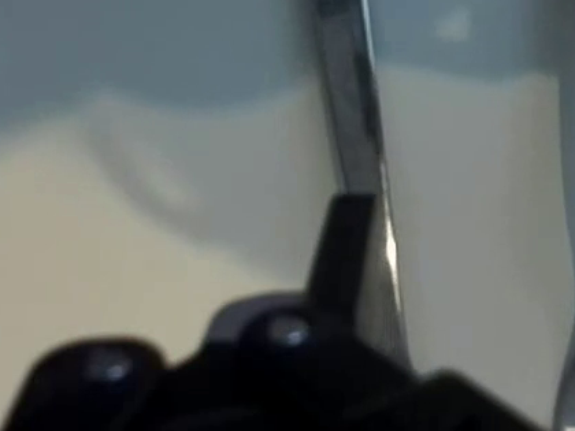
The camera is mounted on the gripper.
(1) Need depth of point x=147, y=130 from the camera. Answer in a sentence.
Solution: It's roughly 230 mm from the lens.
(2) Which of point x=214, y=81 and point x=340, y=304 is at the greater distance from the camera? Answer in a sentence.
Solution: My answer is point x=214, y=81.
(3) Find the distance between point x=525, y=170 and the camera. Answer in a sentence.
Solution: It's about 217 mm away.
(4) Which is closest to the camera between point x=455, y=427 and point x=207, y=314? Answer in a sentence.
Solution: Point x=455, y=427 is closer to the camera.
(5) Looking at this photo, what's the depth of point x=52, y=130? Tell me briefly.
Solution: Depth: 234 mm.
